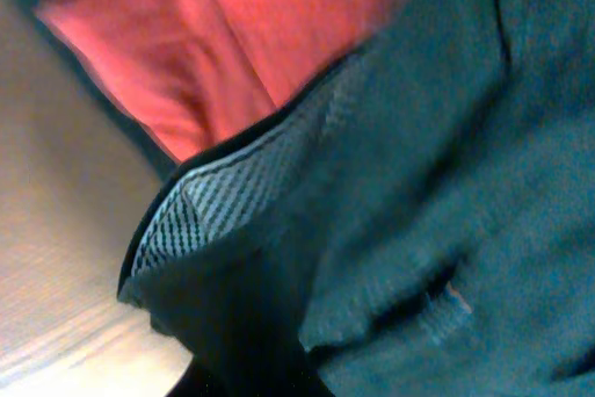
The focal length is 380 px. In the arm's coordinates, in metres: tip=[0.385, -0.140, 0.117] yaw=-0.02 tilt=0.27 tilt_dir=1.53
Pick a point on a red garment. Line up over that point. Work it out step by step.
Red garment: pixel (219, 49)
Going straight down, the gripper lands at: (249, 211)
Gap right in the image ≈ -0.016 m
Gap up in the image ≈ 0.088 m
Image right, in the arm's axes = (cos(yaw), sin(yaw)) = (cos(-0.02), sin(-0.02)) = (1.000, -0.020)
Image up, in the arm's axes = (-sin(yaw), cos(yaw)) = (0.020, 1.000)
Move = gap right × image right + gap up × image up = -0.016 × (1.000, -0.020) + 0.088 × (0.020, 1.000) = (-0.014, 0.088) m
Target = tip + move = (0.385, -0.140) + (-0.014, 0.088) = (0.371, -0.052) m
Distance to move = √((-0.014)² + 0.088²) = 0.089 m
Lined up to begin with (within 0.02 m)? 0.089 ≥ 0.02, so no
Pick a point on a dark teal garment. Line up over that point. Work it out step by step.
Dark teal garment: pixel (427, 188)
Going straight down, the gripper lands at: (249, 211)
Gap right in the image ≈ 0.106 m
Gap up in the image ≈ 0.014 m
Image right, in the arm's axes = (cos(yaw), sin(yaw)) = (cos(-0.02), sin(-0.02)) = (1.000, -0.020)
Image up, in the arm's axes = (-sin(yaw), cos(yaw)) = (0.020, 1.000)
Move = gap right × image right + gap up × image up = 0.106 × (1.000, -0.020) + 0.014 × (0.020, 1.000) = (0.106, 0.012) m
Target = tip + move = (0.385, -0.140) + (0.106, 0.012) = (0.491, -0.128) m
Distance to move = √(0.106² + 0.012²) = 0.107 m
Lined up to begin with (within 0.02 m)? 0.107 ≥ 0.02, so no
